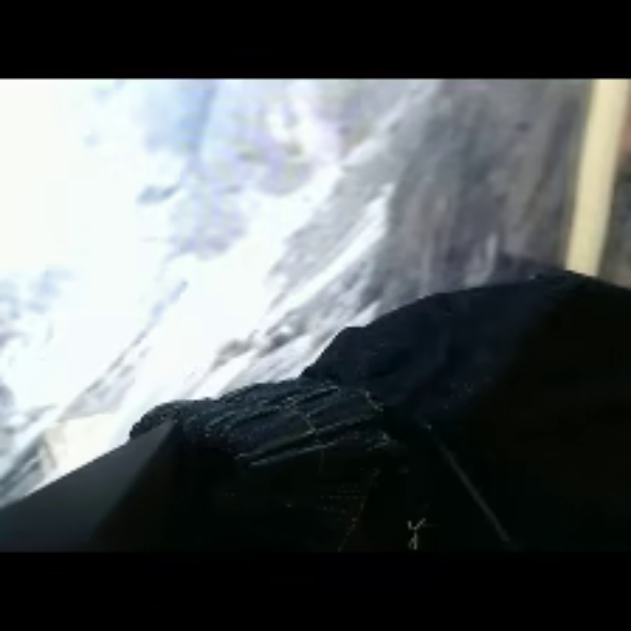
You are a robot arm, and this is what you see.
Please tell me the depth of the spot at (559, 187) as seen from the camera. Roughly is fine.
27 centimeters
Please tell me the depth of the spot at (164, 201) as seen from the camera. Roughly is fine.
20 centimeters
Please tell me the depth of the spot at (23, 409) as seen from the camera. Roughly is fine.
20 centimeters
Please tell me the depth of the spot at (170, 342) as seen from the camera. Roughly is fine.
21 centimeters
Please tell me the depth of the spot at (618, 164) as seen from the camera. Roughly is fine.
27 centimeters
